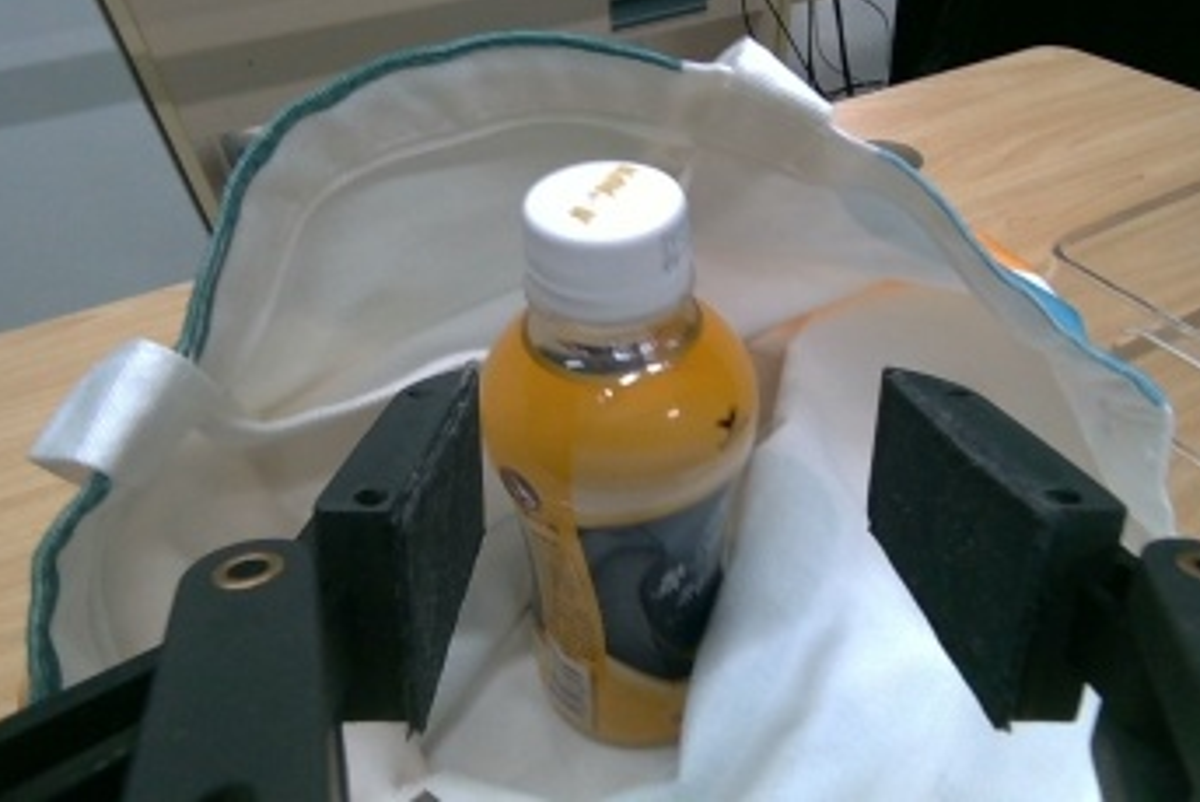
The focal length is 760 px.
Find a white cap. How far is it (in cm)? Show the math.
Pixel: (610, 267)
Edges: (526, 243), (687, 243)
Size in pixels = 687 - 526 = 161 px
Actual size ≈ 2.8 cm
Distance from the camera = focal length × actual size / size in pixels = 760 × 2.8 / 161 = 13.2 cm
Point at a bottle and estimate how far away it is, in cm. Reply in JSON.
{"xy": [617, 386], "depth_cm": 14.4}
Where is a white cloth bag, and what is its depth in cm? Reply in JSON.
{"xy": [358, 285], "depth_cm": 20.8}
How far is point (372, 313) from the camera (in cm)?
21.9
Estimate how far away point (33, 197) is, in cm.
117.8
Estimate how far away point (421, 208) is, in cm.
19.8
